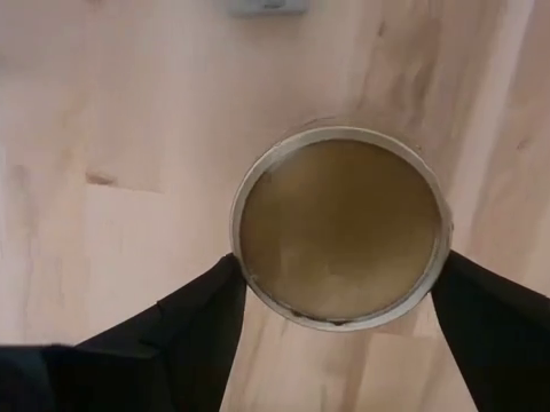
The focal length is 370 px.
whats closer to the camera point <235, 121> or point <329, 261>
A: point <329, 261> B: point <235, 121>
A: point <329, 261>

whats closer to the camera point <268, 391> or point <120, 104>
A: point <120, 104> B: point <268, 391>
A: point <120, 104>

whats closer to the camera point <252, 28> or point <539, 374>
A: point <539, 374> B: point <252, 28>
A: point <539, 374>

